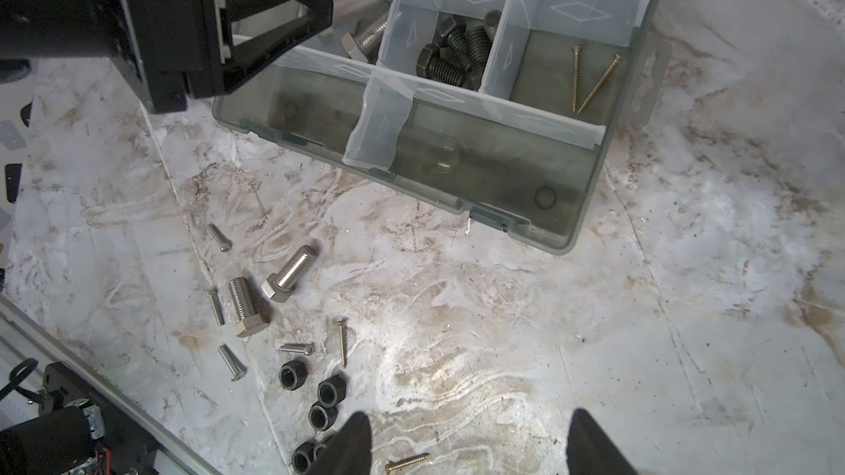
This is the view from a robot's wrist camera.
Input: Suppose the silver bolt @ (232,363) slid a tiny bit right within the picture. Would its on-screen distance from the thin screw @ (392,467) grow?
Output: No.
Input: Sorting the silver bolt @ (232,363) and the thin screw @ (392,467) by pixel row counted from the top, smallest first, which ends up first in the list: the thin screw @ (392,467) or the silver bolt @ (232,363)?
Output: The silver bolt.
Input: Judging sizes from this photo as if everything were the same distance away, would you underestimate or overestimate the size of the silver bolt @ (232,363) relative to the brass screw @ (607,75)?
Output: Underestimate.
